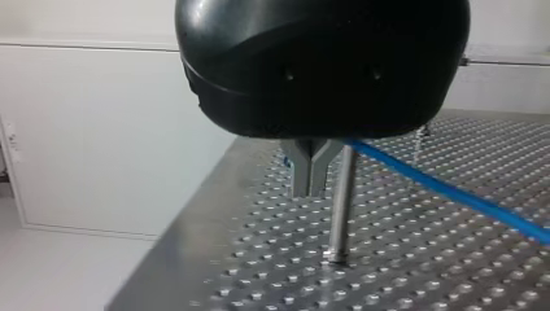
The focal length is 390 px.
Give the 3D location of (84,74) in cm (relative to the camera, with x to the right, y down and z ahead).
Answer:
(-60.7, -29.2, 123.6)

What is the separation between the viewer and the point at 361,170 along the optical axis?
0.428m

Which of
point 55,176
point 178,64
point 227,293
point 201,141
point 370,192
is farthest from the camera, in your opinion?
point 55,176

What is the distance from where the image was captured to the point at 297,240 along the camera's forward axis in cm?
29.7

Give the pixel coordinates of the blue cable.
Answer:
[454,195]

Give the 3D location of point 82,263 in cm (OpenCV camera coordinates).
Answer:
(-66.3, 32.3, 133.1)

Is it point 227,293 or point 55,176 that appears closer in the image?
point 227,293

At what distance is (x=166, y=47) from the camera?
3.860ft

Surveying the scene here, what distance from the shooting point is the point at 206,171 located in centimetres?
132.5

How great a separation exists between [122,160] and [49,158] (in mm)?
268

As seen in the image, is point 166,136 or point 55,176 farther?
point 55,176

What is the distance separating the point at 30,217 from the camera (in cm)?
149.7

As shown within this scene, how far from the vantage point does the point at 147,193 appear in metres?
1.392

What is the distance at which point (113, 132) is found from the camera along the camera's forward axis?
130.6 cm

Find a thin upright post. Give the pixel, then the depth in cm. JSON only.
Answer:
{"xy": [340, 200], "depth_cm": 25.8}

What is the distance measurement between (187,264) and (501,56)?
3.634 feet

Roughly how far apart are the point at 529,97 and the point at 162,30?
46.31 inches

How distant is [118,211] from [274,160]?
1160 mm

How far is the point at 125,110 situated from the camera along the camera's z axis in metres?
1.268
